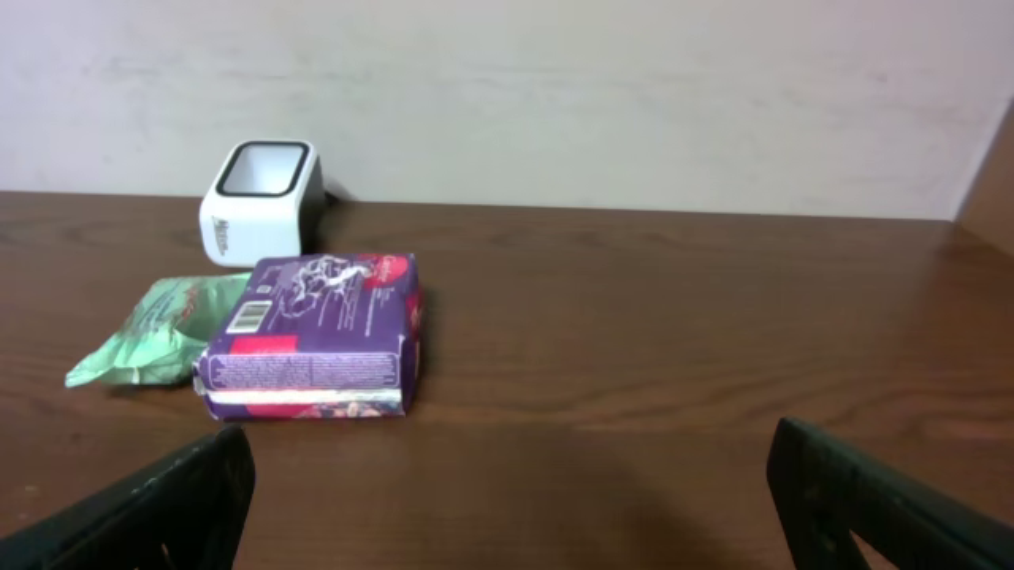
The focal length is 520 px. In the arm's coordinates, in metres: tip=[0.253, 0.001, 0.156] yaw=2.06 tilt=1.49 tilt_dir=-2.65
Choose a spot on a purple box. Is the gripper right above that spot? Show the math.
Purple box: pixel (311, 355)
Spot straight below the gripper: below the image
Error right in the image ~ -0.108 m
Error up in the image ~ 0.167 m
Image right, in the arm's axes = (cos(yaw), sin(yaw)) = (cos(2.06), sin(2.06)) = (-0.470, 0.883)
Image up, in the arm's axes = (-sin(yaw), cos(yaw)) = (-0.883, -0.470)
Move = error right * image right + error up * image up = -0.108 * (-0.470, 0.883) + 0.167 * (-0.883, -0.470) = (-0.097, -0.174) m
Target = tip + move = (0.253, 0.001) + (-0.097, -0.174) = (0.156, -0.173) m
Length of the move = sqrt((-0.097)**2 + (-0.174)**2) = 0.199 m
Lined up (within 0.02 m)? 0.199 >= 0.02, so no
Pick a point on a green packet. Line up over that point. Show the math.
Green packet: pixel (146, 355)
Spot straight below the gripper: below the image
Error right in the image ~ -0.219 m
Error up in the image ~ 0.185 m
Image right, in the arm's axes = (cos(yaw), sin(yaw)) = (cos(2.06), sin(2.06)) = (-0.470, 0.883)
Image up, in the arm's axes = (-sin(yaw), cos(yaw)) = (-0.883, -0.470)
Move = error right * image right + error up * image up = -0.219 * (-0.470, 0.883) + 0.185 * (-0.883, -0.470) = (-0.060, -0.280) m
Target = tip + move = (0.253, 0.001) + (-0.060, -0.280) = (0.193, -0.279) m
Length of the move = sqrt((-0.060)**2 + (-0.280)**2) = 0.286 m
Lined up before moving (within 0.02 m)? 0.286 >= 0.02, so no
